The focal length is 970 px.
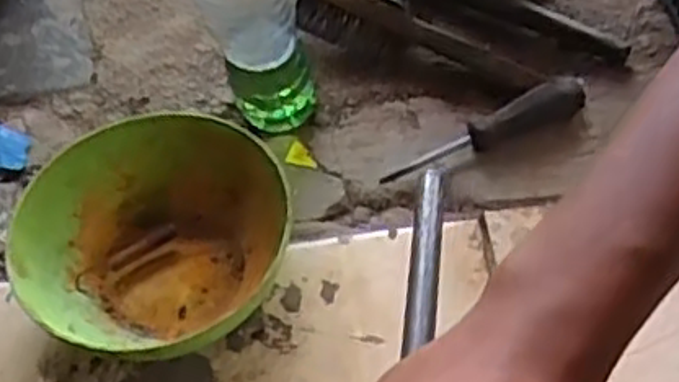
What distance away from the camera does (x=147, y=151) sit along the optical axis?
72.1 cm

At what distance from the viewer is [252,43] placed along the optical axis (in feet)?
2.257

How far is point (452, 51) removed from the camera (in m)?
0.786

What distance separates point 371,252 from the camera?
71.6 cm

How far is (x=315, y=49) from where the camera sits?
82.5 centimetres

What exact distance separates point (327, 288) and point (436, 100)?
0.187 meters

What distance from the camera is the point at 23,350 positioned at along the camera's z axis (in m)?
0.688

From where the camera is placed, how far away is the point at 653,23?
79.3 centimetres

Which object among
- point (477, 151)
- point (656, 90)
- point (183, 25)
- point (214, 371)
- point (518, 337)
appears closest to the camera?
point (518, 337)

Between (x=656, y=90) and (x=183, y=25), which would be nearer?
(x=656, y=90)

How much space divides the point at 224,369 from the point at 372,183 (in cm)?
18.5

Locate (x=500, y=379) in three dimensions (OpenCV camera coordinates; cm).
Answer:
(5.5, 6.4, 33.0)

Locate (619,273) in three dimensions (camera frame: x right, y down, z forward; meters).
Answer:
(0.099, 0.029, 0.343)

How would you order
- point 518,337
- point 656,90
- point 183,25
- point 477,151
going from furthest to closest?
point 183,25, point 477,151, point 656,90, point 518,337

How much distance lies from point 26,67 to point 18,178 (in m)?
0.113

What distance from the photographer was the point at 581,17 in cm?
80.1

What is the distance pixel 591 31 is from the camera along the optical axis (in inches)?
31.16

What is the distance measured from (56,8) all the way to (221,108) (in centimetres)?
19.1

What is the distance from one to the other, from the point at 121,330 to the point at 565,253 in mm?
412

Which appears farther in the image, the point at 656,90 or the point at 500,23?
the point at 500,23

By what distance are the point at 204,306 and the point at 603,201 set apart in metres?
0.394

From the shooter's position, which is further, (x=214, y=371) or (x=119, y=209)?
(x=119, y=209)

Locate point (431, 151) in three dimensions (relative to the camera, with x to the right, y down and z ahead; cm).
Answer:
(7.1, -3.1, 75.2)
